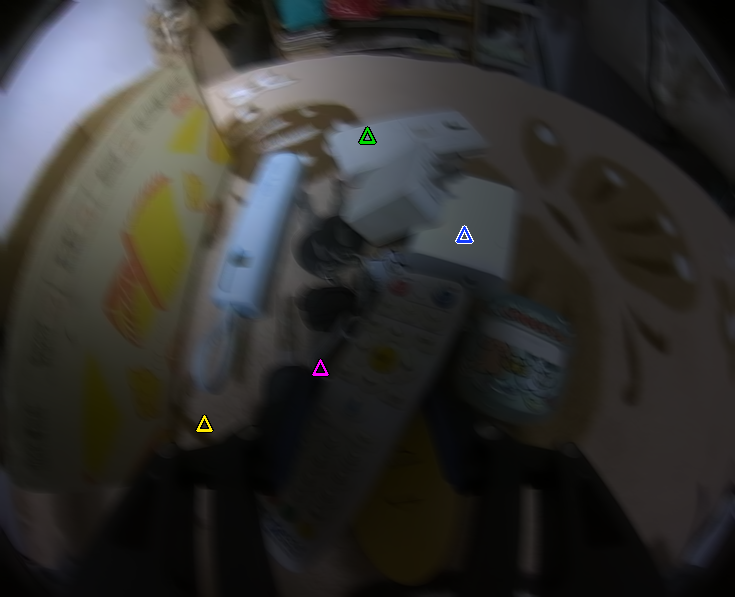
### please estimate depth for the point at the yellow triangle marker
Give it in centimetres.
12.6 cm

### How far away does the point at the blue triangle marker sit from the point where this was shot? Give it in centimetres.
12.5 cm

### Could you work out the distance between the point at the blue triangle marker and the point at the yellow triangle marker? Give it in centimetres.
16.6 cm

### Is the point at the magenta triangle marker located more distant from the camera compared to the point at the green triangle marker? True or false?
false

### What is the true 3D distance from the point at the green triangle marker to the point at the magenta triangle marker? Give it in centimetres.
15.1 cm

